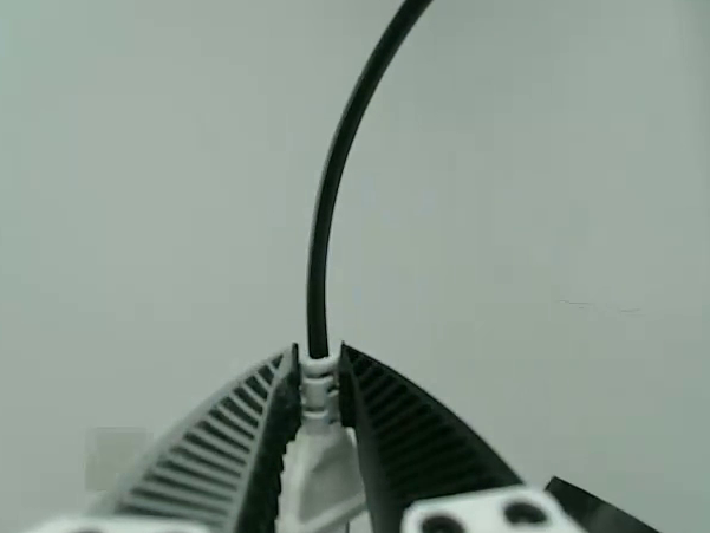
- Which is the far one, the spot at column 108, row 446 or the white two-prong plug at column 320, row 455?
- The spot at column 108, row 446.
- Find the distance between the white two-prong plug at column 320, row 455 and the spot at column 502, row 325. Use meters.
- 0.476 m.
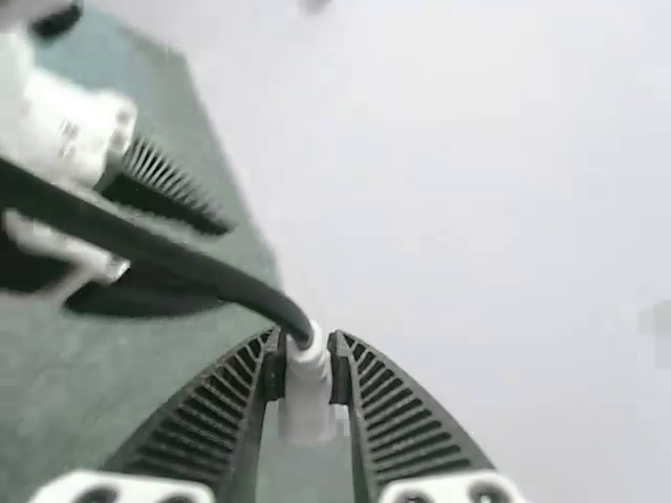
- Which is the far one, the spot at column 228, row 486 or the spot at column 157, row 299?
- The spot at column 157, row 299.
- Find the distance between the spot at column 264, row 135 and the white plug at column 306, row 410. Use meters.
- 0.573 m.
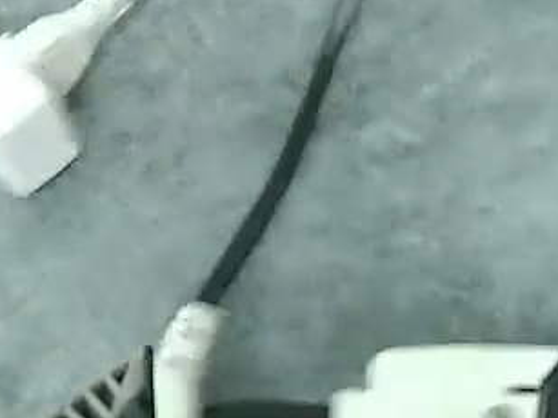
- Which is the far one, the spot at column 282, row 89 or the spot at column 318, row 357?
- The spot at column 282, row 89.
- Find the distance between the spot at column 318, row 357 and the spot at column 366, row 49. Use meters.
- 0.086 m.
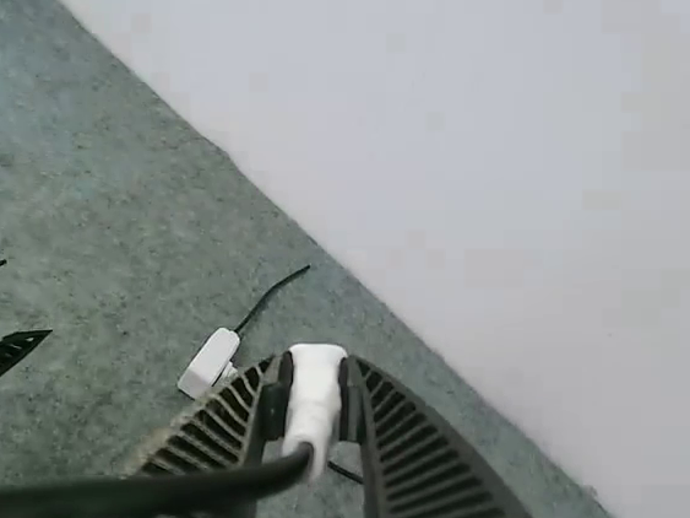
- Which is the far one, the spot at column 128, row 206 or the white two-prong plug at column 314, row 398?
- The spot at column 128, row 206.
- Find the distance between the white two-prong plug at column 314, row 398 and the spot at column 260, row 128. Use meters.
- 0.466 m.
